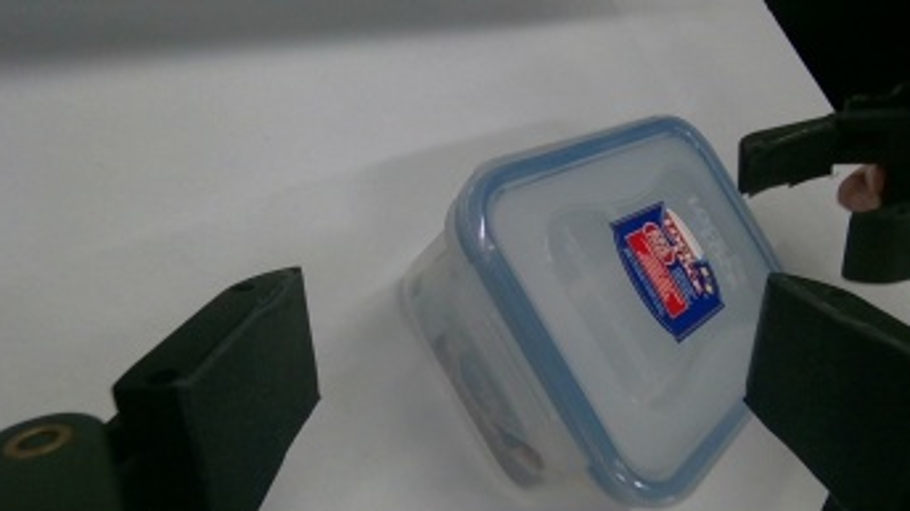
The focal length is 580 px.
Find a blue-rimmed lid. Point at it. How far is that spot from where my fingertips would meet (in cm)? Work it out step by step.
Where the fingertips would meet: at (546, 328), depth ≈ 11.2 cm
Blue-rimmed lid: at (620, 287), depth ≈ 14.5 cm
Forward = object depth − fingertip depth = 14.5 − 11.2 = 3.3 cm
Right of the fingertips ≈ 2.2 cm
Down from the fingertips ≈ -1.0 cm
Distance = √(forward² + right² + down²) = √(3.3² + 2.2² + (-1.0)²) = 4.1 cm
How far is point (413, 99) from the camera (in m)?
0.202
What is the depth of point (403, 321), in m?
0.168
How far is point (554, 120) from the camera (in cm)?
24.5
